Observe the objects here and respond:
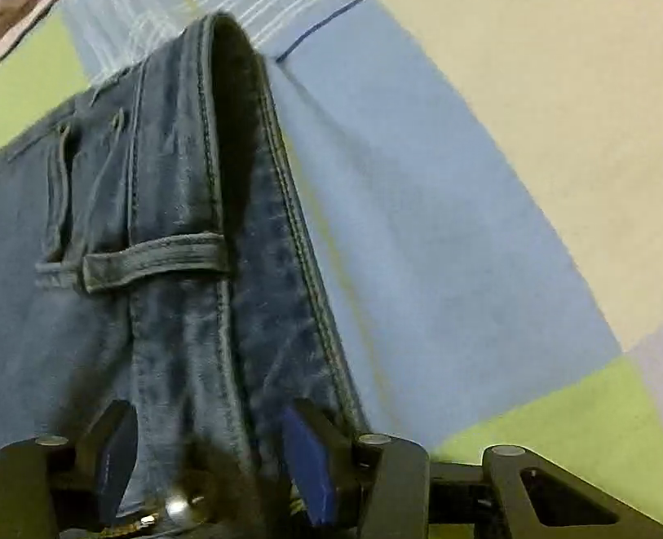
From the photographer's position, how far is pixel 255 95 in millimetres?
228

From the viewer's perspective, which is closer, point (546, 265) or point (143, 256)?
point (546, 265)

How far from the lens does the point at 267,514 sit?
0.141 meters

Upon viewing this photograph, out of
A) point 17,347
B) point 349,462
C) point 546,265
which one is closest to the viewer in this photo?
point 349,462

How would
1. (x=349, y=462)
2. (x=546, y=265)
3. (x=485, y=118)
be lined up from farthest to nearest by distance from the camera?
(x=485, y=118) > (x=546, y=265) > (x=349, y=462)

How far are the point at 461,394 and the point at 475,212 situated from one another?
55 millimetres

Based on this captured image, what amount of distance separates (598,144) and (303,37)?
12.9cm

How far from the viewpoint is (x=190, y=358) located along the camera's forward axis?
0.615ft

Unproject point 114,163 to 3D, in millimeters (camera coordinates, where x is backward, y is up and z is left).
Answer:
(-230, 43, 86)

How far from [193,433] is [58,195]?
142 mm

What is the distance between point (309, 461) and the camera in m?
0.108

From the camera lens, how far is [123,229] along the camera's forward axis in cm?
21.1

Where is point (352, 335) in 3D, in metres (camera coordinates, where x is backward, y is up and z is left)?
(-0.180, -0.019, -0.007)

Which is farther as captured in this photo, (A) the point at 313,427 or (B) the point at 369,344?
(B) the point at 369,344

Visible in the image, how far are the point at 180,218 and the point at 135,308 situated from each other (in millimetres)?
35

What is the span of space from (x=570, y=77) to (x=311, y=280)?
109mm

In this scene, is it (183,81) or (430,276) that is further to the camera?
(183,81)

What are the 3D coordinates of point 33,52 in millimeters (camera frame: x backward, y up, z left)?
(-336, 140, 185)

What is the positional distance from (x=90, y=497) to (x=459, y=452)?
10.0cm

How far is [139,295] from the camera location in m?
0.201

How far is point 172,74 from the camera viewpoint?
0.225 m

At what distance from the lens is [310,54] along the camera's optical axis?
234mm

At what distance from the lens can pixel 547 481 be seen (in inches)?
3.41
